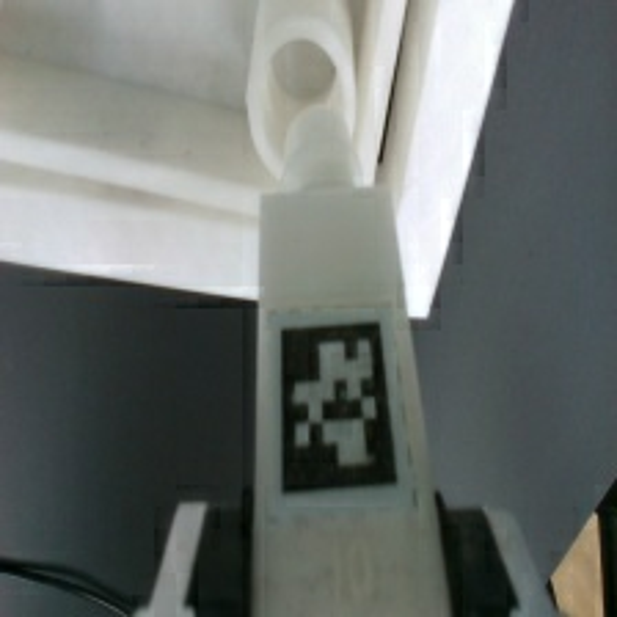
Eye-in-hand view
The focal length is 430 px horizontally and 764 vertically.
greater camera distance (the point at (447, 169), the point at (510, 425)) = point at (510, 425)
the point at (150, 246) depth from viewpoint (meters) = 0.155
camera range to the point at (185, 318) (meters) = 0.211
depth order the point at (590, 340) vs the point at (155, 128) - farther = point at (590, 340)
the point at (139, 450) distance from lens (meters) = 0.255
